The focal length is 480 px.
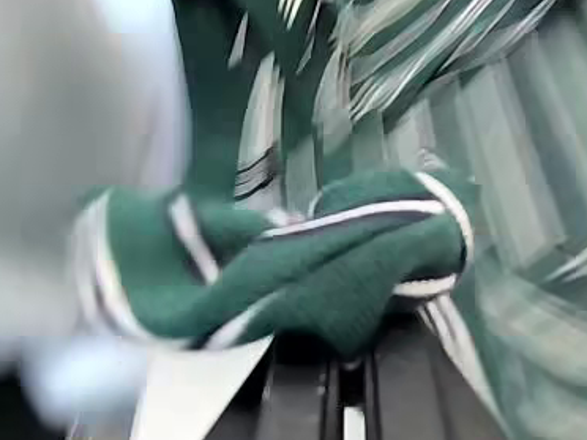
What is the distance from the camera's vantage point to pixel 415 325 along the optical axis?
7.3 centimetres

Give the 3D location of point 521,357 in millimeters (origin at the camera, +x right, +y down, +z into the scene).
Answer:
(74, 45, 146)

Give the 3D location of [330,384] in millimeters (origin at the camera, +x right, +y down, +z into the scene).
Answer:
(5, 23, 66)

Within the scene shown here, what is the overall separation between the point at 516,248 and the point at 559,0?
0.143 m

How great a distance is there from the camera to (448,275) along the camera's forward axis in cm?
7.8

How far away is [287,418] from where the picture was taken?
63mm

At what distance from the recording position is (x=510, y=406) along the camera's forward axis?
13.7 cm

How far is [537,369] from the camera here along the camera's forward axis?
142mm

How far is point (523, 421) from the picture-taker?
134 millimetres

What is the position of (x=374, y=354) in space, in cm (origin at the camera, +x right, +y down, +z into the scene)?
(1.2, 2.0, 6.8)

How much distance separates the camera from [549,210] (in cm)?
17.2

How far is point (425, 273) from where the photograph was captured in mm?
74

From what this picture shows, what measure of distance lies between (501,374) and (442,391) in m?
0.096

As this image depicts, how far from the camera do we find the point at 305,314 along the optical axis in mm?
72
